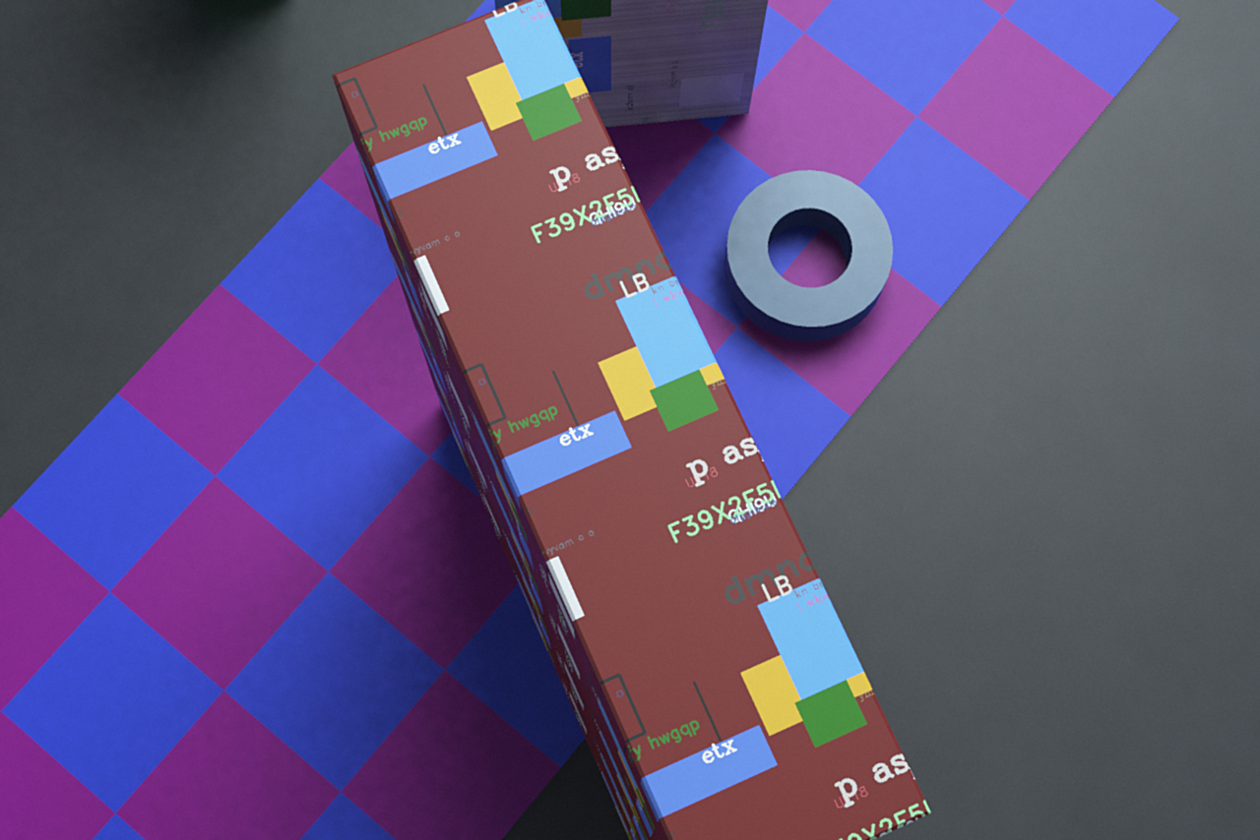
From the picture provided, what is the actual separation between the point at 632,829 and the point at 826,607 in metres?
0.21

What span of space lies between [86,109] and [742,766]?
18.31 inches

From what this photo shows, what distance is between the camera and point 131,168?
73.9 cm

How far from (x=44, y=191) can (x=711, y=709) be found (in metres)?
0.44

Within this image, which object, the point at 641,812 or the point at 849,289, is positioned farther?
the point at 849,289

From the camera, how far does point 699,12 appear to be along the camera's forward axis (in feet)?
2.15

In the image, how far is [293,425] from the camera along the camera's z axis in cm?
71.2

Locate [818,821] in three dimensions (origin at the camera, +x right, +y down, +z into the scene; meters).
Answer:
(0.039, 0.083, 0.393)

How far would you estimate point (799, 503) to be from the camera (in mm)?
707

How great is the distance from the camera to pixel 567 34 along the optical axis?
26.10 inches

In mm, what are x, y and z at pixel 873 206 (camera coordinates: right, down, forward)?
(92, -81, 717)

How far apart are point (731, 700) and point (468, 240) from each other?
0.387ft

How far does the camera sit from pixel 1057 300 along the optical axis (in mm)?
729

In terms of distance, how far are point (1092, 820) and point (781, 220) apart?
0.813ft

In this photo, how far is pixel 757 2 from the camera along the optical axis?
0.65 meters

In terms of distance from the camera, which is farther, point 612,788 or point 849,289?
point 849,289

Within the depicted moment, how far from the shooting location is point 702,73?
705 millimetres

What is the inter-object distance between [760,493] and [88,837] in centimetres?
36.7

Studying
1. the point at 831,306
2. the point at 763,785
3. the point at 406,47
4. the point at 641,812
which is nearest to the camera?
the point at 763,785

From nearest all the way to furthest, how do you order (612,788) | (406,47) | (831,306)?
(406,47) < (612,788) < (831,306)

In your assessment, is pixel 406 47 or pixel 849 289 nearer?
pixel 406 47

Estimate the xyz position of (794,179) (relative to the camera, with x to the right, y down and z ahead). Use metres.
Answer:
(0.063, -0.091, 0.719)

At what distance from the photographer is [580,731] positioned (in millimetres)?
684
